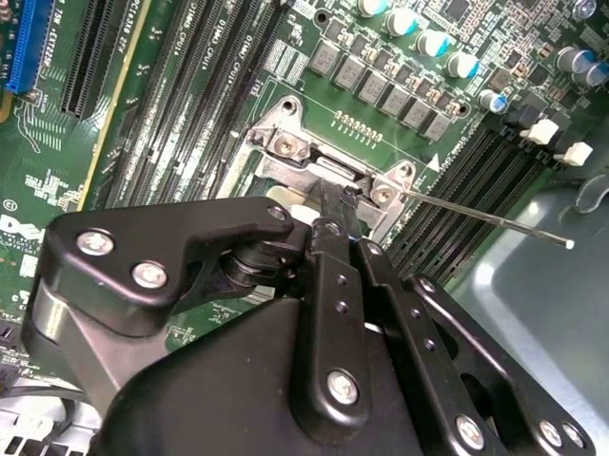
Prompt: Depth-wise, which is further back, point column 135, row 370 or point column 272, row 102?
Response: point column 272, row 102

Prompt: Can you tell if point column 203, row 269 is more than 4 cm away from the camera?
Response: yes

Prompt: Identify the one closer to the camera: point column 147, row 283 or point column 559, row 15.
Response: point column 147, row 283

Prompt: Depth estimate for point column 16, row 89, please.
Response: about 12.2 cm

Prompt: Is the camera more than 12 cm away from point column 358, row 434?
Response: no

Prompt: I want to know how far point column 135, row 370 is from point column 358, row 434.
Response: about 3.9 cm

